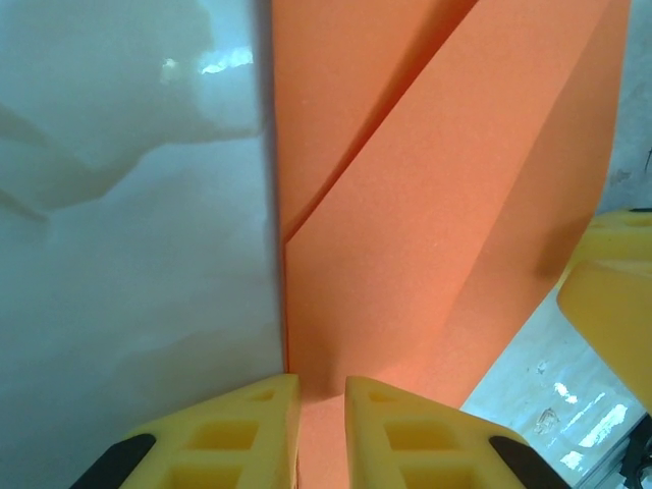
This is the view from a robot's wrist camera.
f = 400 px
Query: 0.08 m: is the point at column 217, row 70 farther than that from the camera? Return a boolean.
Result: False
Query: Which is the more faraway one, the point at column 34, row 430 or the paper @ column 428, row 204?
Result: The paper @ column 428, row 204.
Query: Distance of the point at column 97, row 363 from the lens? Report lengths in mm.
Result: 67 mm.
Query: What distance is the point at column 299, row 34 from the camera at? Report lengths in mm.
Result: 65 mm.
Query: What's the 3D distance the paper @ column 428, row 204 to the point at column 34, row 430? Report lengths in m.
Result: 0.086 m.
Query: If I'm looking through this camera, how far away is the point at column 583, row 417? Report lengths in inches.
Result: 8.5 in.
